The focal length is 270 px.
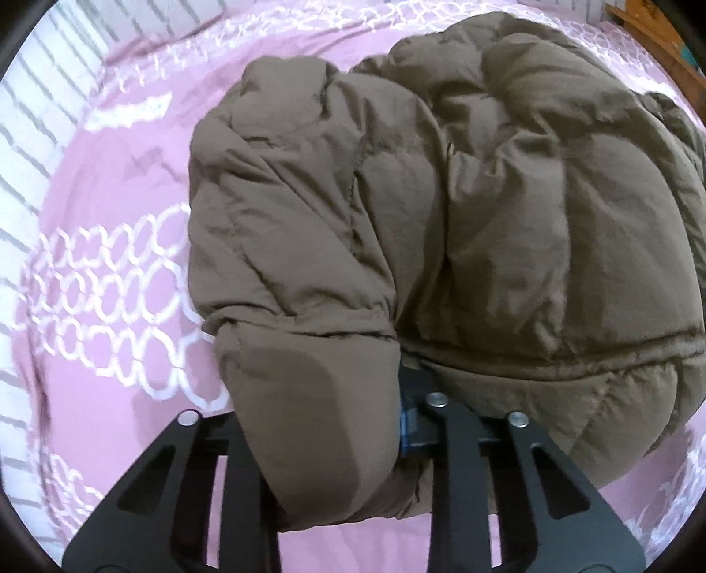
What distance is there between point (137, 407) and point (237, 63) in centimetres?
37.4

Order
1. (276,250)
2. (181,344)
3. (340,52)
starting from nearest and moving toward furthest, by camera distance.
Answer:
(276,250) → (181,344) → (340,52)

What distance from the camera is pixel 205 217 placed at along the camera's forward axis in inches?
2.97

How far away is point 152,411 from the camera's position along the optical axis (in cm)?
14.3

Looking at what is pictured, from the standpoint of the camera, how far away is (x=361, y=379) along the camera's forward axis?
6.2 cm

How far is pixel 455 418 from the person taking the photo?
62 millimetres

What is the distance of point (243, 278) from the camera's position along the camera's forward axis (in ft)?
0.230

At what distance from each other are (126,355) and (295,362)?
19.8 cm

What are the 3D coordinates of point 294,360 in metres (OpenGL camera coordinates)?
(-0.013, -0.018, -0.061)

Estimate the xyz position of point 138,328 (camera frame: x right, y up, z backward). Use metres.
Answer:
(-0.170, -0.036, -0.167)

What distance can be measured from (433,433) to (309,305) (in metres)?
0.048

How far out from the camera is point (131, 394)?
14.6cm

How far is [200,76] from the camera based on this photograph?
0.235 m

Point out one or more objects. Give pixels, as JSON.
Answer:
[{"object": "pink bedsheet", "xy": [110, 273]}]

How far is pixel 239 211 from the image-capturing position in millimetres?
74

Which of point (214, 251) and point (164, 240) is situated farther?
point (164, 240)

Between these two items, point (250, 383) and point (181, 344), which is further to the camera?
point (181, 344)
